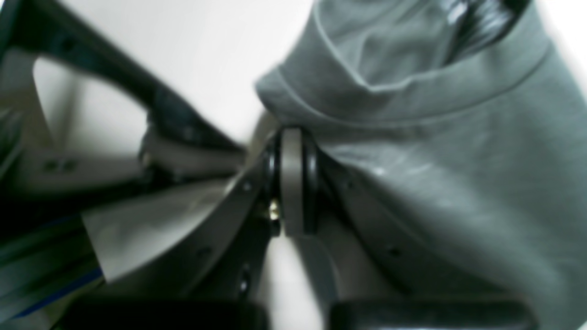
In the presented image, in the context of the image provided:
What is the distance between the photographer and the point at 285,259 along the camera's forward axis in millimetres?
170

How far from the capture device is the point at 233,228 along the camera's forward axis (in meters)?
0.065

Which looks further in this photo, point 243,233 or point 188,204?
point 188,204

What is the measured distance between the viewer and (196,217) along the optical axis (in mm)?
175

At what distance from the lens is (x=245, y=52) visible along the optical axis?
0.159m

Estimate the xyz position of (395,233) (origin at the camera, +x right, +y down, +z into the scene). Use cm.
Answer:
(2.6, 1.7, 6.4)

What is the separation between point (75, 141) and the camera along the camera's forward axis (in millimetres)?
175

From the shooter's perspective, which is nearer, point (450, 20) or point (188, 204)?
point (450, 20)

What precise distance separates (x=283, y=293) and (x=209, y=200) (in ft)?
0.270

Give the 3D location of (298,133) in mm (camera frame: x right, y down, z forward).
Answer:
(2, -13, 105)

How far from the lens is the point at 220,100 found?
6.43 inches

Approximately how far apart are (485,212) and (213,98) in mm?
173

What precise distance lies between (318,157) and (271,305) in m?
0.130

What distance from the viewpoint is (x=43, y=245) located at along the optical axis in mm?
224

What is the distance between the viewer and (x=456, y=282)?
0.162ft

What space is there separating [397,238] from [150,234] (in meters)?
0.178

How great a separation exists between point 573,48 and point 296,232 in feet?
0.594

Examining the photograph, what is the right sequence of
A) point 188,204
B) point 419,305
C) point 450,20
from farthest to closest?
point 188,204
point 450,20
point 419,305

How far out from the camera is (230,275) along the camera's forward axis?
0.062 m

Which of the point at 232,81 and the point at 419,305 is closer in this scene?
the point at 419,305

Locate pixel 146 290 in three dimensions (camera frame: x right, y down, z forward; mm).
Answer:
(-27, 23, 46)

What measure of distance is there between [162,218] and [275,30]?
0.487ft

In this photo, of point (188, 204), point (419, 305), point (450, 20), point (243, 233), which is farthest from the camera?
point (188, 204)
